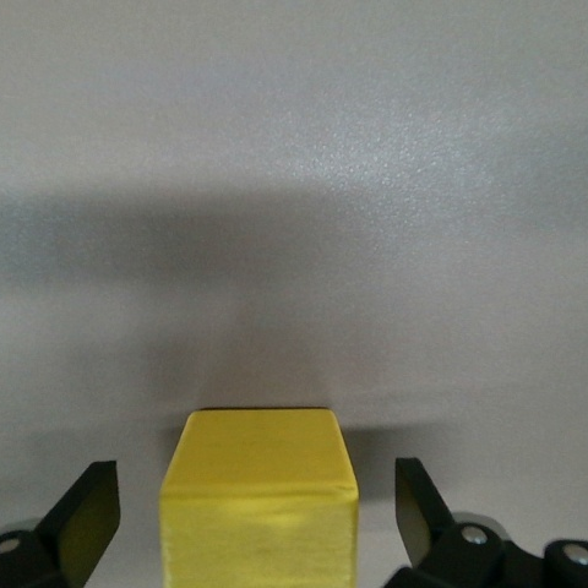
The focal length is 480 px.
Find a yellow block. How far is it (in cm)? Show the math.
Location: (259, 493)
Opposite edges: (161, 498), (357, 498)
Apparent span = 357 - 161 = 196 px
Real span ≈ 5.0 cm
Depth = focal length · real span / apparent span = 480 · 5.0 / 196 = 12.2 cm
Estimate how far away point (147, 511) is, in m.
0.166
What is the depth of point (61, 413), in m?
0.159
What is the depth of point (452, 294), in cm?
15.5
